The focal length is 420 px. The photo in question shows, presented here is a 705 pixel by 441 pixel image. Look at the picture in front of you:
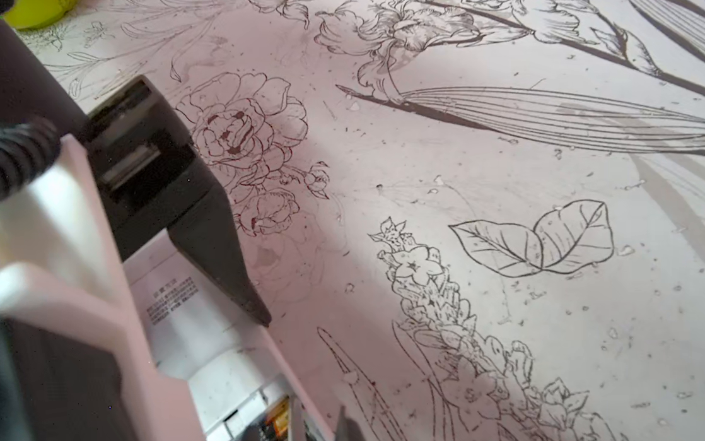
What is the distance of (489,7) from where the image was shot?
0.289 meters

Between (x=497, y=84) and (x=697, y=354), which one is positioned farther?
(x=497, y=84)

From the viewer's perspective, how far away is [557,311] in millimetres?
183

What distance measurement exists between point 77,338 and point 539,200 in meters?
0.196

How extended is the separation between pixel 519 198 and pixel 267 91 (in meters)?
0.167

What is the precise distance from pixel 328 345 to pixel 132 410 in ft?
0.397

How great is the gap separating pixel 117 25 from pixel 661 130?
15.74 inches

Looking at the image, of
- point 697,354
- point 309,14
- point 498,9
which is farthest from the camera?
point 309,14

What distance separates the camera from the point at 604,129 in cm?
22.6

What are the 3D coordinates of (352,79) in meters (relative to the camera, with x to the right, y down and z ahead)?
(-0.002, -0.085, 0.272)

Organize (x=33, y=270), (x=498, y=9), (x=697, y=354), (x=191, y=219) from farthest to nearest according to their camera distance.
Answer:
1. (x=498, y=9)
2. (x=697, y=354)
3. (x=191, y=219)
4. (x=33, y=270)

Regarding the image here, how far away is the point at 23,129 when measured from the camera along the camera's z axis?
0.258ft

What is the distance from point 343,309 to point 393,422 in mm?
47

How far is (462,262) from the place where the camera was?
19.9 centimetres

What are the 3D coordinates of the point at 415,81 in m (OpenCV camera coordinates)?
(0.036, -0.079, 0.263)

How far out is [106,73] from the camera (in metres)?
0.318

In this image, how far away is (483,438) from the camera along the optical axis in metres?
0.162

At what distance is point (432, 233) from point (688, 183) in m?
0.110

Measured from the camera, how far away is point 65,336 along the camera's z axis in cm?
6.2

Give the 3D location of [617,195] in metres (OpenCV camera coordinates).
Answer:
(0.116, -0.011, 0.207)

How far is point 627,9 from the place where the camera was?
26.9 cm

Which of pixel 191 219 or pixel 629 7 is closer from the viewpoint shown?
pixel 191 219

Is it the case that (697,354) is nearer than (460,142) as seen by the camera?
Yes
